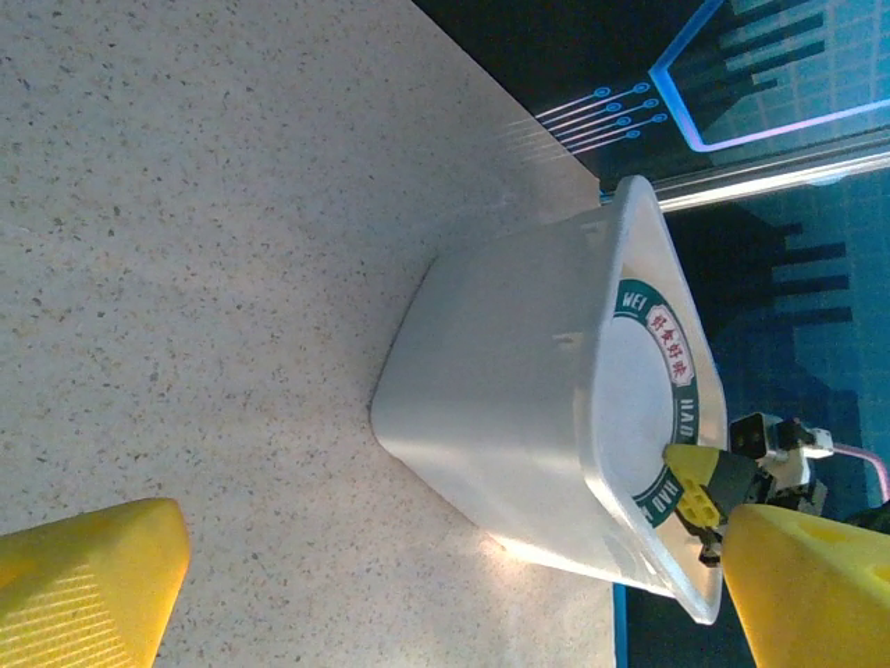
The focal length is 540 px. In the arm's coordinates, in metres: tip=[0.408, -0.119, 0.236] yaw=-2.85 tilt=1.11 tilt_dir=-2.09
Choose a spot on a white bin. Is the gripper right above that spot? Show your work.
White bin: at (536, 390)
Spot straight below the gripper: (7, 476)
Error right in the picture ≈ 0.193 m
Error up in the picture ≈ 0.043 m
Picture right, in the arm's axes = (cos(yaw), sin(yaw)) = (cos(-2.85), sin(-2.85)) = (-0.958, -0.287)
Picture up, in the arm's axes = (-sin(yaw), cos(yaw)) = (0.287, -0.958)
Move = error right × picture right + error up × picture up = 0.193 × (-0.958, -0.287) + 0.043 × (0.287, -0.958) = (-0.173, -0.097) m
Target = tip + move = (0.408, -0.119) + (-0.173, -0.097) = (0.235, -0.216) m
Distance to move = √((-0.173)² + (-0.097)²) = 0.198 m
Lined up (within 0.02 m)? 0.198 ≥ 0.02, so no
